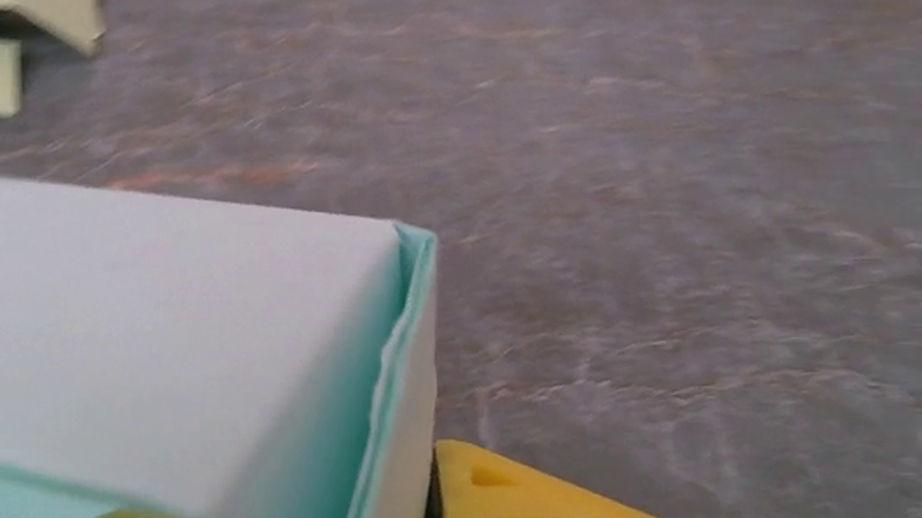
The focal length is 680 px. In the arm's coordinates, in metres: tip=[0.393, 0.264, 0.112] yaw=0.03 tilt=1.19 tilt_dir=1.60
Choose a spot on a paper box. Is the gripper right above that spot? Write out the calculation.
Paper box: at (40, 357)
Where the gripper would land: (376, 475)
Offset right in the image ≈ -0.034 m
Offset up in the image ≈ -0.001 m
Image right, in the arm's axes = (cos(yaw), sin(yaw)) = (cos(0.03), sin(0.03)) = (1.000, 0.030)
Image up, in the arm's axes = (-sin(yaw), cos(yaw)) = (-0.030, 1.000)
Move = offset right × image right + offset up × image up = -0.034 × (1.000, 0.030) + (-0.001) × (-0.030, 1.000) = (-0.034, -0.002) m
New position = tip + move = (0.393, 0.264) + (-0.034, -0.002) = (0.359, 0.262) m
Length of the move = √((-0.034)² + (-0.002)²) = 0.034 m
Lined up (within 0.02 m)? 0.034 ≥ 0.02, so no
